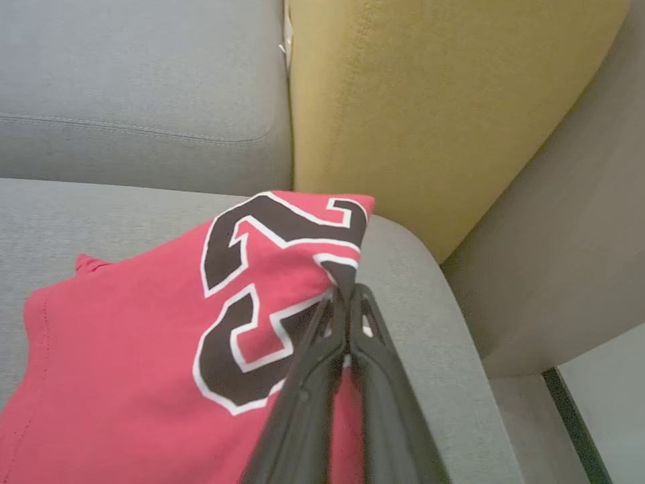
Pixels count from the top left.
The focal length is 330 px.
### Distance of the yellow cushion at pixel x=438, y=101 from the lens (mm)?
I'd estimate 353 mm.

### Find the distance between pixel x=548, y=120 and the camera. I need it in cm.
I'd say 38.0 cm.

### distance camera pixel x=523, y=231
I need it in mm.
Close to 483 mm.

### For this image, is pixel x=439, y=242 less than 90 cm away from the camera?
yes

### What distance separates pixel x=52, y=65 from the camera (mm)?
About 465 mm.

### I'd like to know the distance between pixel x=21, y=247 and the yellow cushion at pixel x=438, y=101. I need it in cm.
The distance is about 39.6 cm.

